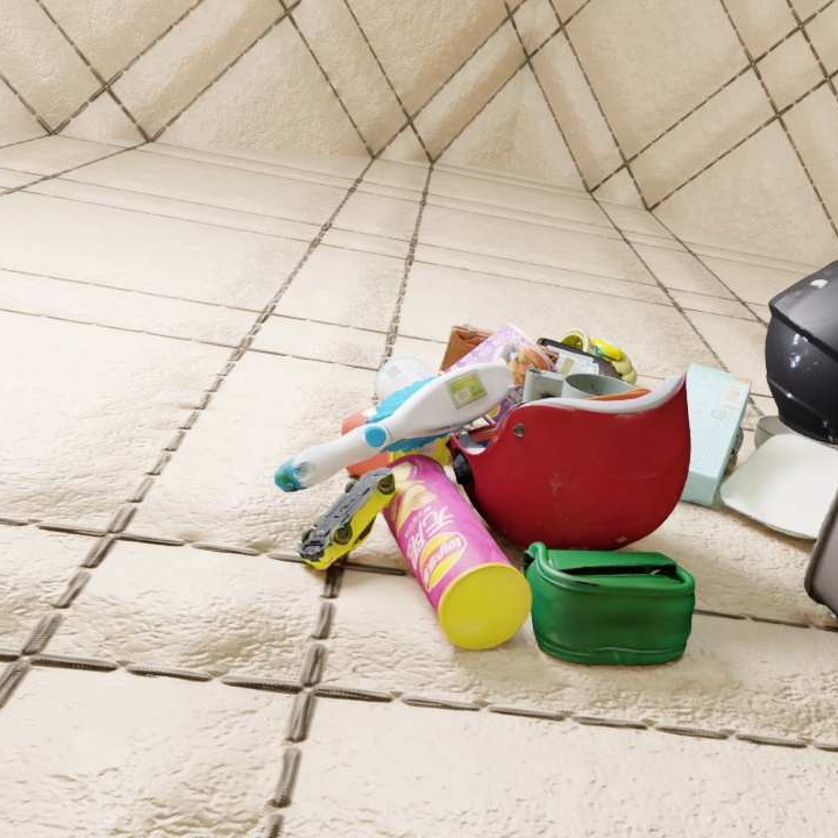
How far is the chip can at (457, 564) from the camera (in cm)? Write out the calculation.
Edges: (406, 456), (503, 643)
Actual size across the line of sight ≈ 17.1 cm
Size in the image = √((503 - 406)² + (643 - 456)²) = 211 px
Focal length ≈ 1070 px
Depth = focal length × actual size / size in the image = 1070 × 17.1 / 211 = 86.7 cm
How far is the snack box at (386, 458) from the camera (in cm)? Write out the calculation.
Edges: (346, 468), (449, 454)
Actual size across the line of sight ≈ 10.2 cm
Size in the image = √((449 - 346)² + (468 - 454)²) = 104 px
Depth = focal length × actual size / size in the image = 1070 × 10.2 / 104 = 104.9 cm
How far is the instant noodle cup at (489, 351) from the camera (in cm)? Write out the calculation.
Edges: (484, 418), (551, 359)
Actual size across the line of sight ≈ 10.0 cm
Size in the image = √((551 - 484)² + (418 - 359)²) = 89 px
Depth = focal length × actual size / size in the image = 1070 × 10.0 / 89 = 120.2 cm
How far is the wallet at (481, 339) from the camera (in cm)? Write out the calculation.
Edges: (442, 361), (555, 355)
Actual size across the line of sight ≈ 13.6 cm
Size in the image = √((555 - 442)² + (361 - 355)²) = 113 px
Depth = focal length × actual size / size in the image = 1070 × 13.6 / 113 = 128.8 cm
